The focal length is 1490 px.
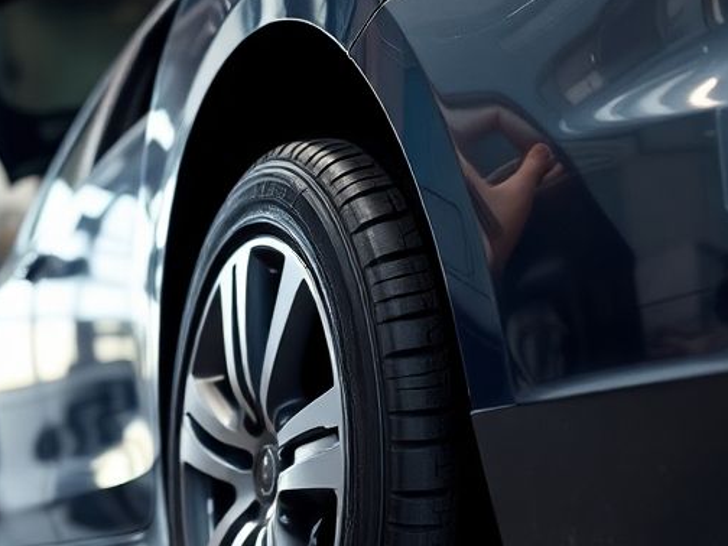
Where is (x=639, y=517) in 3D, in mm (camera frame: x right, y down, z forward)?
(200, 179, 1094)

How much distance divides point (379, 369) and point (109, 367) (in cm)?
92

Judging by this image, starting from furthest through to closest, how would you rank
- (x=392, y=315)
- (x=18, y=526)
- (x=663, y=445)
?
1. (x=18, y=526)
2. (x=392, y=315)
3. (x=663, y=445)

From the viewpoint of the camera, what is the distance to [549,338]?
1143 mm

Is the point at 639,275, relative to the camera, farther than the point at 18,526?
No

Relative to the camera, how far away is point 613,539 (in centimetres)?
111

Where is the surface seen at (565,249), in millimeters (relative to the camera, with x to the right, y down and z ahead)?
(149, -17, 1130)

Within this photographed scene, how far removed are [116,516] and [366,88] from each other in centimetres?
84

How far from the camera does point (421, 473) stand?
126 cm

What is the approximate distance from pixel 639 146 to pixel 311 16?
46cm

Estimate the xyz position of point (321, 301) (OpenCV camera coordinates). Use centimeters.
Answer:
(-4, 3, 138)

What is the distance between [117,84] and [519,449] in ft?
4.90

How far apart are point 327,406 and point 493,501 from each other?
8.6 inches

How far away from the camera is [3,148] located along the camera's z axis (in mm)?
3493

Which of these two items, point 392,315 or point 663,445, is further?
point 392,315

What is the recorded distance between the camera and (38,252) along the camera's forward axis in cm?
266

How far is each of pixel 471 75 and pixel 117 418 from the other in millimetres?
1029

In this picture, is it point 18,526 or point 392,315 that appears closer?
point 392,315

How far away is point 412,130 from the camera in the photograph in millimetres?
1278

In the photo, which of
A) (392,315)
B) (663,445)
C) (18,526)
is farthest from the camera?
(18,526)

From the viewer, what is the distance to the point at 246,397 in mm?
1517

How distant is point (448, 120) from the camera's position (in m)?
1.23

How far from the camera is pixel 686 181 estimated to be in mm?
1063
